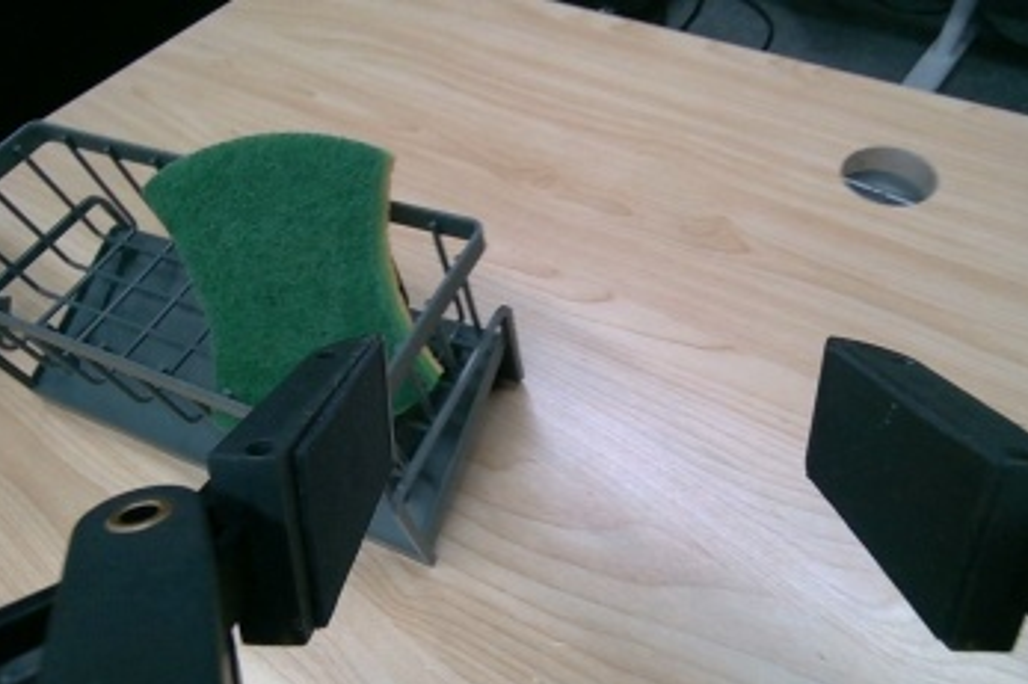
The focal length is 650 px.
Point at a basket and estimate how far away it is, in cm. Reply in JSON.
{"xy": [10, 318], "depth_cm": 22.6}
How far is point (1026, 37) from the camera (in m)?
1.39
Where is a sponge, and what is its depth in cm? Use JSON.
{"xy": [282, 267], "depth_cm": 20.7}
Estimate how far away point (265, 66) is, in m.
0.48
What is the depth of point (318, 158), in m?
0.20
